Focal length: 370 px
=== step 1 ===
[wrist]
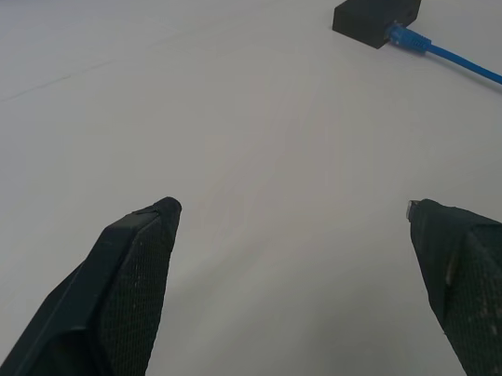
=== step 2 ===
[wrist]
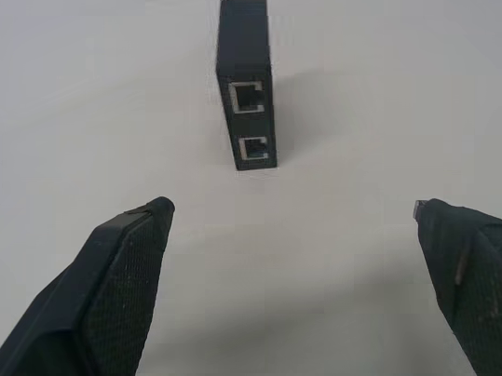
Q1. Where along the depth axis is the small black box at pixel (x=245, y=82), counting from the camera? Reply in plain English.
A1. Looking through the camera, the small black box at pixel (x=245, y=82) is about 12.2 cm away.

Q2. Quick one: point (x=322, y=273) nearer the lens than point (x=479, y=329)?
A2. no

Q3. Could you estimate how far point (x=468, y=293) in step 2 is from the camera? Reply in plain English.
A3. The camera sees point (x=468, y=293) in step 2 at a depth of 7.2 cm.

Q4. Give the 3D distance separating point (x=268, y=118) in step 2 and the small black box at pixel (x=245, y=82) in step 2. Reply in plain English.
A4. Measured point to point, point (x=268, y=118) in step 2 and the small black box at pixel (x=245, y=82) in step 2 are 1.6 cm apart.

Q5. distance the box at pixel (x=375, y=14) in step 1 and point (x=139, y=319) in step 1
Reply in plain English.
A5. Measured point to point, the box at pixel (x=375, y=14) in step 1 and point (x=139, y=319) in step 1 are 26.5 cm apart.

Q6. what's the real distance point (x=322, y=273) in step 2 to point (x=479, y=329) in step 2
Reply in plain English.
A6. Taking depth into account, point (x=322, y=273) in step 2 and point (x=479, y=329) in step 2 are 5.1 cm apart.

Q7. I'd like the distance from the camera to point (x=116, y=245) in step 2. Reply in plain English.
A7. Point (x=116, y=245) in step 2 is at a depth of 7.1 cm.

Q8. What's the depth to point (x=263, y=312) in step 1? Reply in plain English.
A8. From the lens, point (x=263, y=312) in step 1 is about 11.6 cm away.

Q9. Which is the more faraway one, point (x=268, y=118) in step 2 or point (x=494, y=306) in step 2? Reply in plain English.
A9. For point (x=268, y=118) in step 2 versus point (x=494, y=306) in step 2, the deeper object is point (x=268, y=118) in step 2.

